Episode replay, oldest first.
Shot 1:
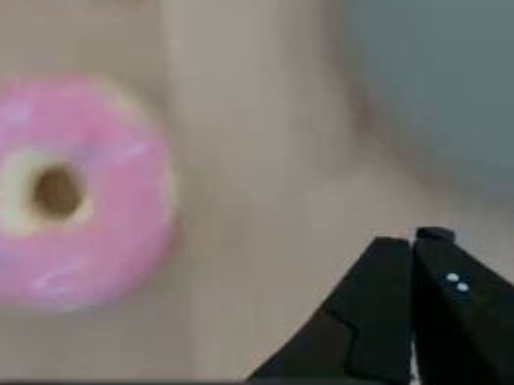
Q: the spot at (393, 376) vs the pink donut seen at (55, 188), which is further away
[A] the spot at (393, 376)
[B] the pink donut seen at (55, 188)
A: B
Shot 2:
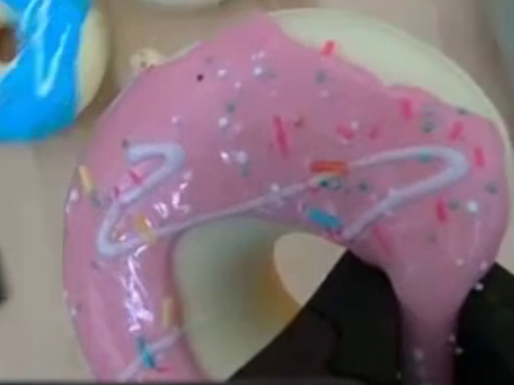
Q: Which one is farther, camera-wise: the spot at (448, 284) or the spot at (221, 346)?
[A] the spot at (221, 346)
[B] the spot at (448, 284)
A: A
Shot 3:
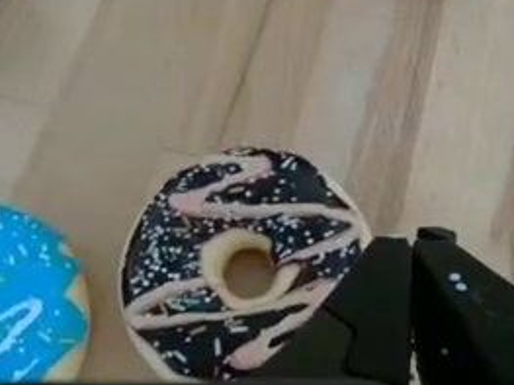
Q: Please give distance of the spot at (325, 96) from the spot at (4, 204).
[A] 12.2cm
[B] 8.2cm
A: A
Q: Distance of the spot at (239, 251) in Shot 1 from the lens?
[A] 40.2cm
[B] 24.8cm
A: B
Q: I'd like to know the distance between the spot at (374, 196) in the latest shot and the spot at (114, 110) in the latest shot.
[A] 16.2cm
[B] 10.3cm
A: B
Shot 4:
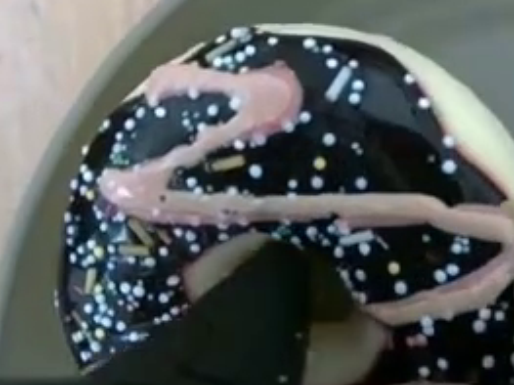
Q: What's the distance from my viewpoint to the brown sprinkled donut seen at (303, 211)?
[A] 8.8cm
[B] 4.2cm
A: A
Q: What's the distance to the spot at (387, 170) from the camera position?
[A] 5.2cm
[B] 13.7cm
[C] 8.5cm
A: C
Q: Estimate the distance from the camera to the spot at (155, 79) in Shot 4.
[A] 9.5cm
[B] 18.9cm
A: A
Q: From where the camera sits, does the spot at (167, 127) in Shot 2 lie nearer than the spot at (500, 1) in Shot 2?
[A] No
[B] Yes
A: B
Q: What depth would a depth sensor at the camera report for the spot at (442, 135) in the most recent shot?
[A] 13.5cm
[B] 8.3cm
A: B
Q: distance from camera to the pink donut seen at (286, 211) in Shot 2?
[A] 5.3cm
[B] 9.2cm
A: B
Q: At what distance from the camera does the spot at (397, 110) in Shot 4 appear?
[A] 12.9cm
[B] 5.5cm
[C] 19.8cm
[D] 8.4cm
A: D
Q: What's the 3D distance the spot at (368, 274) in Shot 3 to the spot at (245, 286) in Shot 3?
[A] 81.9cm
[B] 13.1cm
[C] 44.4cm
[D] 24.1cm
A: B
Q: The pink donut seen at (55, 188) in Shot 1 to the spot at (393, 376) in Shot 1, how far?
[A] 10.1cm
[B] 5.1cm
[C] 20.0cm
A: C
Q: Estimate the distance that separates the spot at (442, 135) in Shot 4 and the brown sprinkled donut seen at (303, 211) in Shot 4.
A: 2.2cm
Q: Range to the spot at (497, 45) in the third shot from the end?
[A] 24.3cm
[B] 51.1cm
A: A
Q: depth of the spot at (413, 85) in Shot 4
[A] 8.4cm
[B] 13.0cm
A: A
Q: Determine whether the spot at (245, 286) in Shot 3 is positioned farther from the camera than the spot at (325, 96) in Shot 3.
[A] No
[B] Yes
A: A
